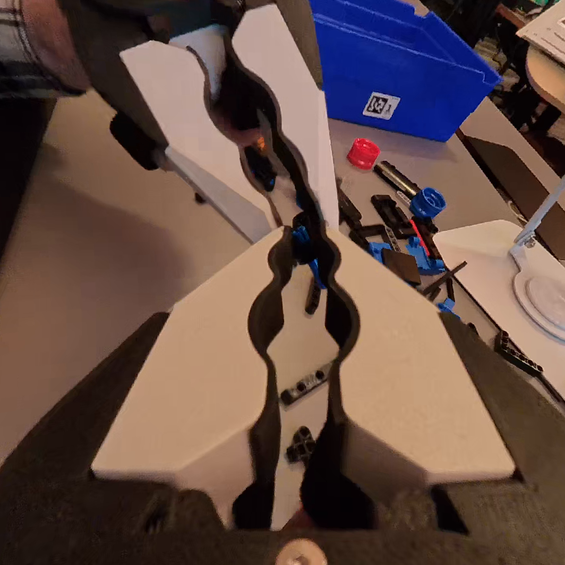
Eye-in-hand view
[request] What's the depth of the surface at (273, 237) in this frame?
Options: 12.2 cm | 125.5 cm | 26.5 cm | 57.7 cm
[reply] 12.2 cm
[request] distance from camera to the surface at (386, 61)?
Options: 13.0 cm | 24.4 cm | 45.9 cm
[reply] 45.9 cm
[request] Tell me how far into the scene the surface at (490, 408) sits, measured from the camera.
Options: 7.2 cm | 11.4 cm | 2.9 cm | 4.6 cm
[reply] 7.2 cm
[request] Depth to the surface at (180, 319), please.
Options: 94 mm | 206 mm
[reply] 94 mm
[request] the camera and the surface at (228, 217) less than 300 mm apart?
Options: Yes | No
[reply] Yes
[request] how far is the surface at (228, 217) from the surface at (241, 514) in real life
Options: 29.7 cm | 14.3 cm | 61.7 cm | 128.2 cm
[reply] 14.3 cm
